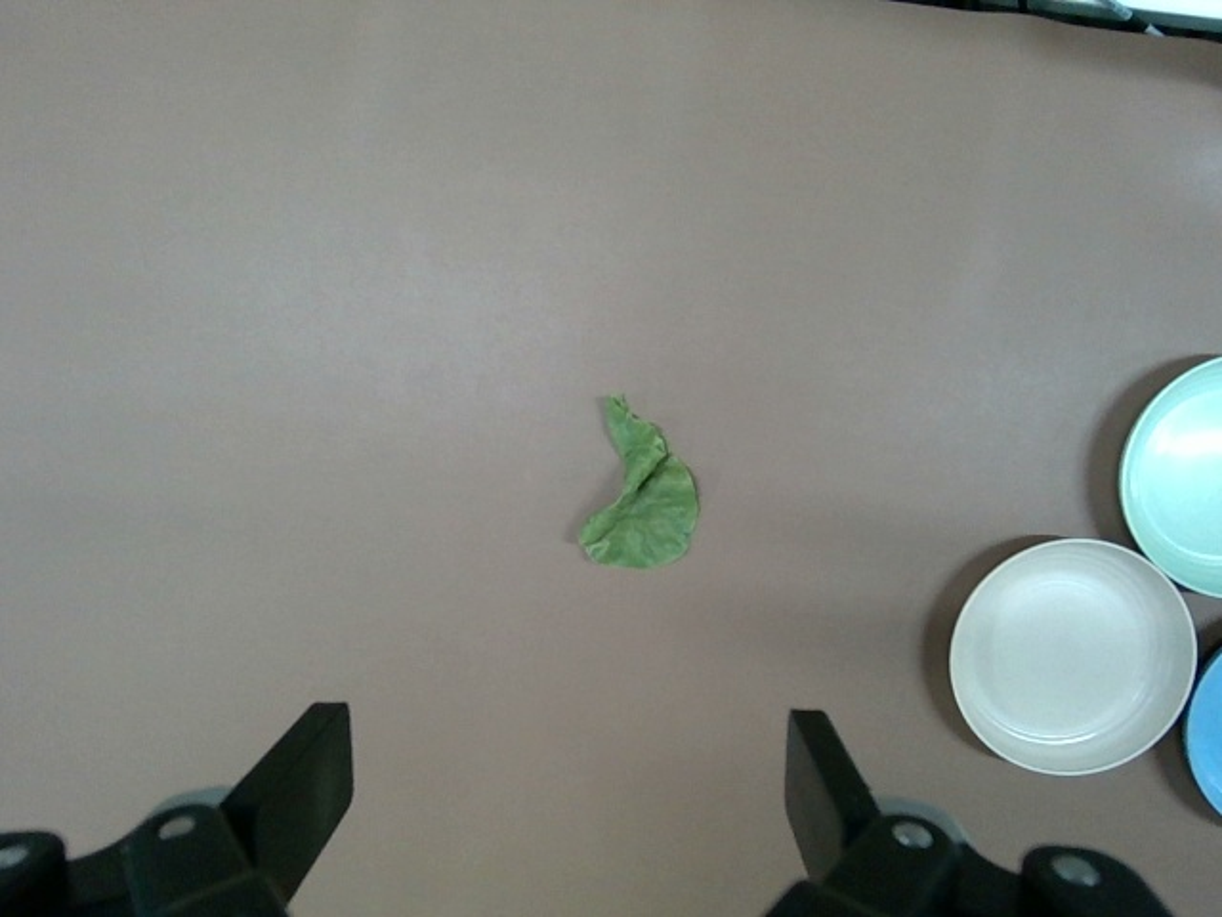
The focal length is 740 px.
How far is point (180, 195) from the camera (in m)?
0.617
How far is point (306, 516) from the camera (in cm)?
63.4
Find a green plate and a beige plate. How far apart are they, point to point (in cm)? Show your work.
Green plate: at (1180, 474), depth ≈ 59.9 cm
Beige plate: at (1072, 656), depth ≈ 61.5 cm
Difference across the image ≈ 17.2 cm
Depth difference = 61.5 - 59.9 = 1.6 cm
Distance = √(difference across the image² + depth difference²) = √(17.2² + 1.6²) = 17.3 cm
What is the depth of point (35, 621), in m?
0.649
